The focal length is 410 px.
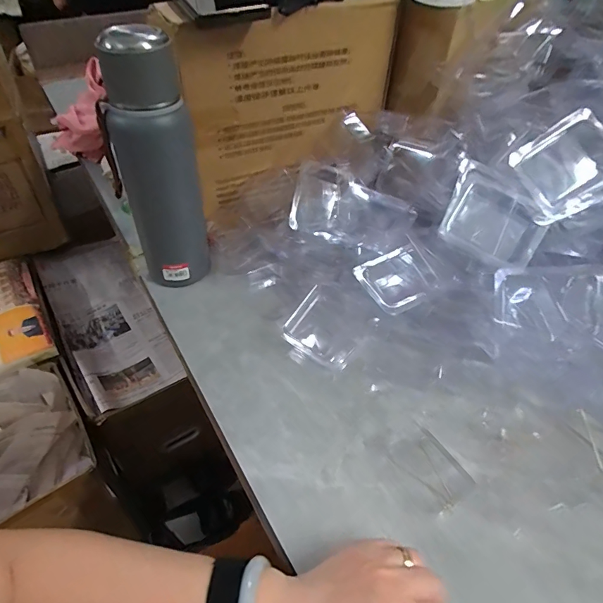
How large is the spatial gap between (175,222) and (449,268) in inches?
12.59

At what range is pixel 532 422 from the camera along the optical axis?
418 mm

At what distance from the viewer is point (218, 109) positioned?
0.494 metres

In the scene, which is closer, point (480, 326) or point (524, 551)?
point (524, 551)

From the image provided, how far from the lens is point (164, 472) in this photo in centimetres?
108.0

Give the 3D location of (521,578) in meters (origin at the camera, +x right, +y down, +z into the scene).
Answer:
(0.172, 0.218, 0.329)

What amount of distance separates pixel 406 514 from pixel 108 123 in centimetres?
46.4

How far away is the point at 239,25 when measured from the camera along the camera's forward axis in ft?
1.444

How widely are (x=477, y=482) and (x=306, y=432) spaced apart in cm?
15.7

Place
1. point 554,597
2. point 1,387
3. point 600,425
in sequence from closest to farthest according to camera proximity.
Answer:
point 554,597 → point 600,425 → point 1,387

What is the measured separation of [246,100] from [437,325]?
355 millimetres

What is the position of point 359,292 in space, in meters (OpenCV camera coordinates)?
(0.071, -0.010, 0.520)

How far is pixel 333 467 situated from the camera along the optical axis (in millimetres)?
380

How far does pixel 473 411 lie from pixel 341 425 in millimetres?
138

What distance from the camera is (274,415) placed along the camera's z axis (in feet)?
1.334

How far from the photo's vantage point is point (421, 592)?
0.874 ft

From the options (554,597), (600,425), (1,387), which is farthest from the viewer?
(1,387)

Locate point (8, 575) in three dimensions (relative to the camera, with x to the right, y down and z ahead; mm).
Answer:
(-194, 182, 254)

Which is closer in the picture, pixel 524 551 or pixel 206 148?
pixel 524 551

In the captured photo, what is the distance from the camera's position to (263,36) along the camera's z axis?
0.466 metres

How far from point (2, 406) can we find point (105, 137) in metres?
0.577

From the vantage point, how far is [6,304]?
87.3cm
